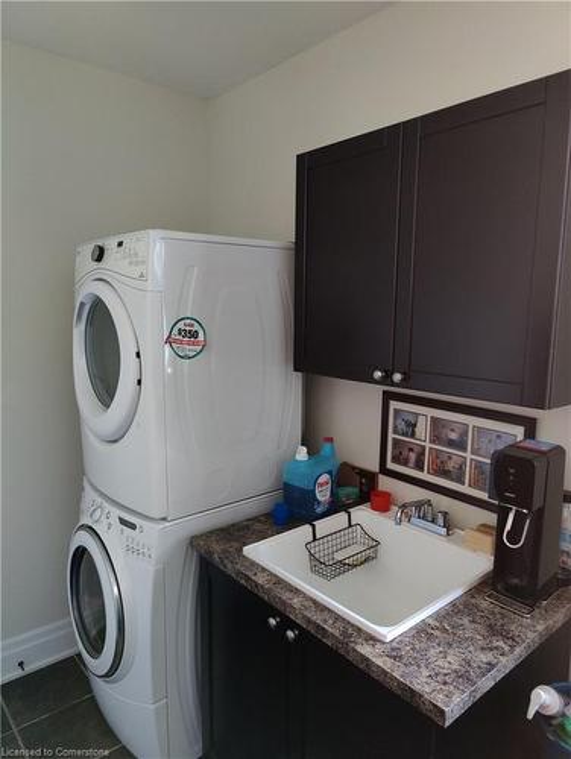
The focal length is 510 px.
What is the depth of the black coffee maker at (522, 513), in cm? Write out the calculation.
Opposite edges: (532, 440), (524, 605)
Actual size ≈ 39.7 cm
Size in pixels = √((532 - 524)² + (605 - 440)²) = 165 px
Depth = focal length × actual size / size in pixels = 510 × 39.7 / 165 = 122.7 cm
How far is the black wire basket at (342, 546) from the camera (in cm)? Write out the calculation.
Opposite edges: (310, 571), (377, 539)
Actual size ≈ 24.2 cm
Size in pixels = √((377 - 310)² + (571 - 539)²) = 74 px
Depth = focal length × actual size / size in pixels = 510 × 24.2 / 74 = 166.8 cm
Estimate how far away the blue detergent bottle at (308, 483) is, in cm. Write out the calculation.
Opposite edges: (305, 446), (305, 520)
Actual size ≈ 26.4 cm
Size in pixels = 520 - 446 = 74 px
Depth = focal length × actual size / size in pixels = 510 × 26.4 / 74 = 181.9 cm
